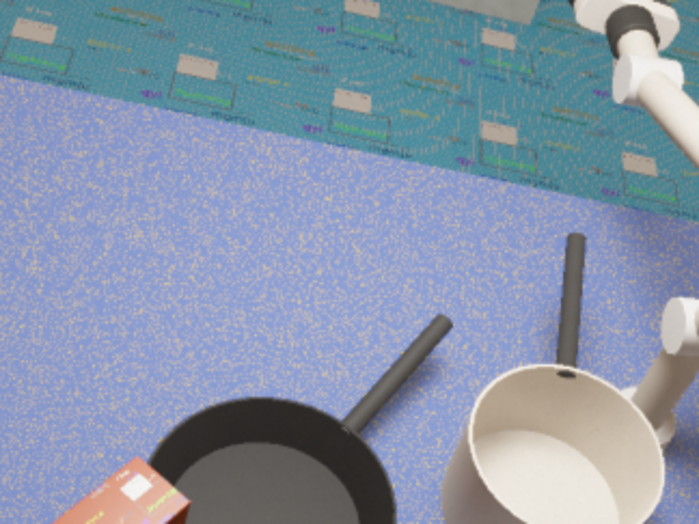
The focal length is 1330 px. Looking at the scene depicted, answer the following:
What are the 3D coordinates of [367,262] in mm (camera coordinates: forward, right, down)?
(1540, 22, 0)

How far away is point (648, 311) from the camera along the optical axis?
5.195ft

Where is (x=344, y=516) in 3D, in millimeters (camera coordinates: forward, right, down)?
(1313, -3, 247)

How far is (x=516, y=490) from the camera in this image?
1.373 meters

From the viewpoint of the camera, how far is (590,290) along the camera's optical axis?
1586mm

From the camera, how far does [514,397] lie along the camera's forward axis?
1373 mm

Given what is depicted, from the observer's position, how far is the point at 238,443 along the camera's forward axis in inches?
52.81

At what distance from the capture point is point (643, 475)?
1.329 metres

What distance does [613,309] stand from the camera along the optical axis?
1574mm

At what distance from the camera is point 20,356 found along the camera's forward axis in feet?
4.470

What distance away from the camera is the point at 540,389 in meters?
1.371

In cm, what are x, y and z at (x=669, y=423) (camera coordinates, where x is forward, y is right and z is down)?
(143.2, 35.0, 17.7)
